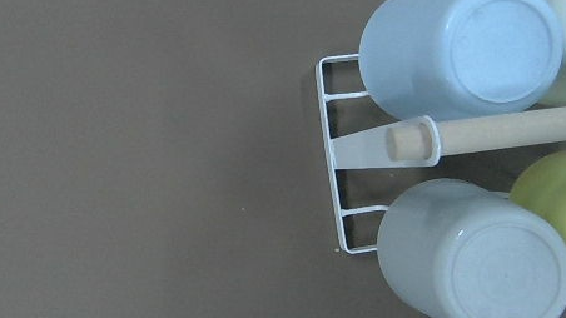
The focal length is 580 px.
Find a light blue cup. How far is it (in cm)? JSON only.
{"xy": [460, 50], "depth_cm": 24.2}
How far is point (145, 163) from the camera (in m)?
0.392
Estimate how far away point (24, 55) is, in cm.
39.2
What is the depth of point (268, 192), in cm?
39.4
